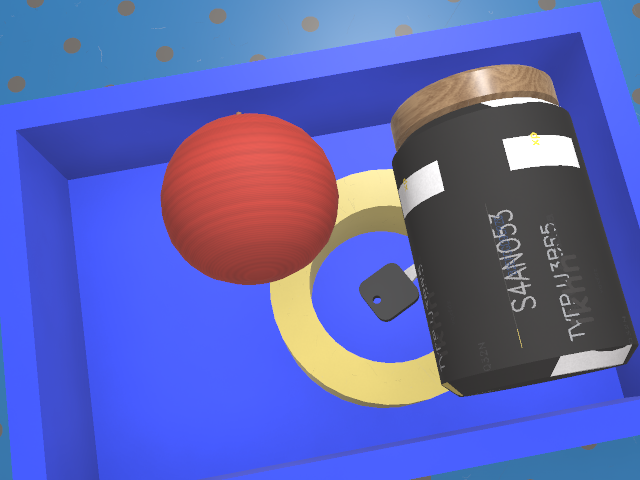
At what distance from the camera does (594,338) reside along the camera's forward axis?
26.8cm

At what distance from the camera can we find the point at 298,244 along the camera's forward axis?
304 mm

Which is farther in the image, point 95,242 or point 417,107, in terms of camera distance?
point 95,242

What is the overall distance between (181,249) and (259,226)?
0.130 ft

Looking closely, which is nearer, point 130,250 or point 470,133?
point 470,133

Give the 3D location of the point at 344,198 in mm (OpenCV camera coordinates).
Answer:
(12, -20, 365)

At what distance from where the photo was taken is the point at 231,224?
29.2 cm

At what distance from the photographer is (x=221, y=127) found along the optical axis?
11.99 inches

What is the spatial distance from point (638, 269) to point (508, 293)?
0.343 ft

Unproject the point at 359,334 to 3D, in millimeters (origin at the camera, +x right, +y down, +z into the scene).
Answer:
(21, 50, 397)

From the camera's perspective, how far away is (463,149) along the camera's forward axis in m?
0.29

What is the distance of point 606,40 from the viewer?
1.176 feet

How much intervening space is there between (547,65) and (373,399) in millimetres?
195

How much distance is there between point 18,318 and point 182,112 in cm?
12.2

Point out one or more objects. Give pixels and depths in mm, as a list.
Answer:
- jar (506, 233): 278 mm

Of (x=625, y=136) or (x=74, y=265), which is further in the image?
(x=74, y=265)

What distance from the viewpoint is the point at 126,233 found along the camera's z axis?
1.353 ft

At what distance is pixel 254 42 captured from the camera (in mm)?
444
